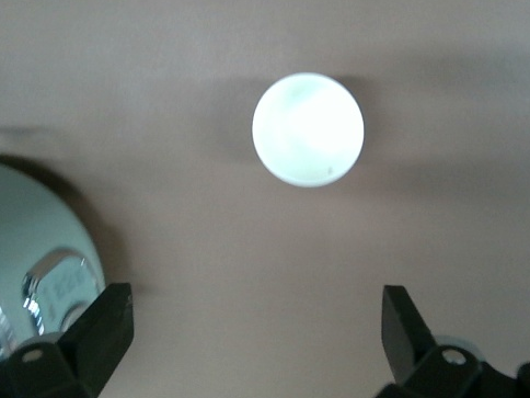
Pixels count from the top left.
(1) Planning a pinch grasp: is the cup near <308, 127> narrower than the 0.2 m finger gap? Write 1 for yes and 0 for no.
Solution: 1
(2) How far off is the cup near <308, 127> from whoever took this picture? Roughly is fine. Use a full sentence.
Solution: In this image, the depth of the cup near <308, 127> is roughly 34 cm.
